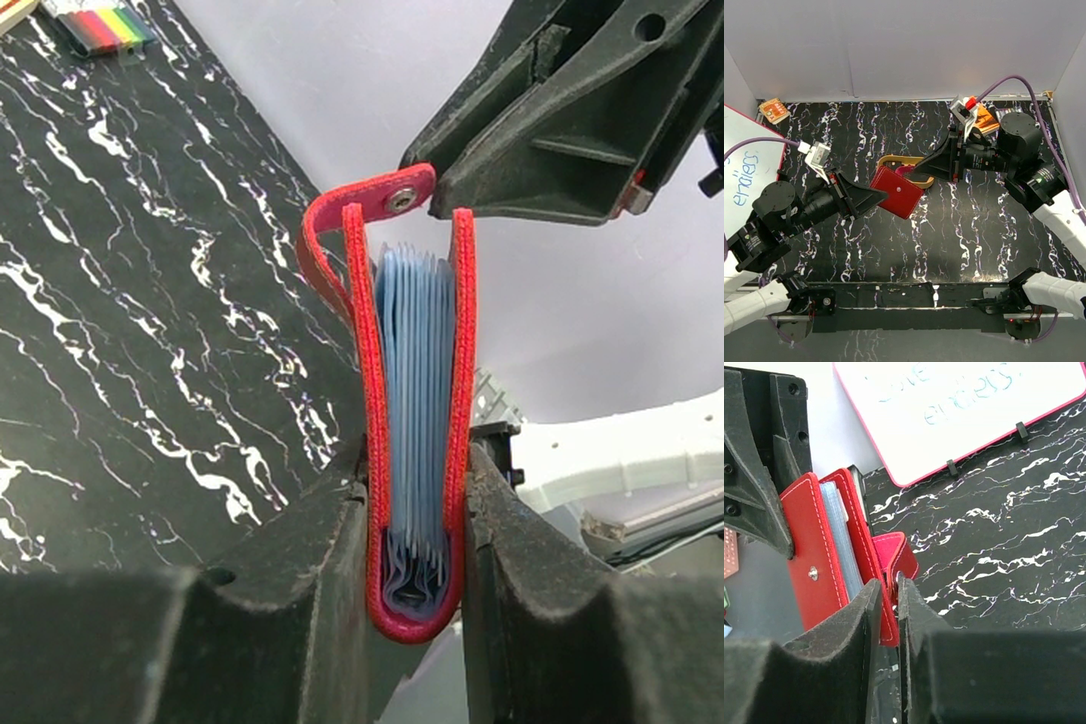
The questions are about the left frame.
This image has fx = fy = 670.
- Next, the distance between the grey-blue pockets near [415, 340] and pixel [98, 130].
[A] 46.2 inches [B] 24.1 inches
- B
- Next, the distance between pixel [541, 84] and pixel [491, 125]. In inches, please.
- 0.8 inches.
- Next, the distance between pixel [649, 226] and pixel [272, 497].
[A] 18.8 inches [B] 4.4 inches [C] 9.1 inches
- A
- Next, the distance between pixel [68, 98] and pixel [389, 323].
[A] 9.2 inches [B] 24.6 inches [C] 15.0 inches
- B
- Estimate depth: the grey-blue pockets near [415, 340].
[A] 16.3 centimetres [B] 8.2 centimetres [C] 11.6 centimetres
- C
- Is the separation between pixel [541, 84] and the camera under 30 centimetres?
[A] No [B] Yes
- B
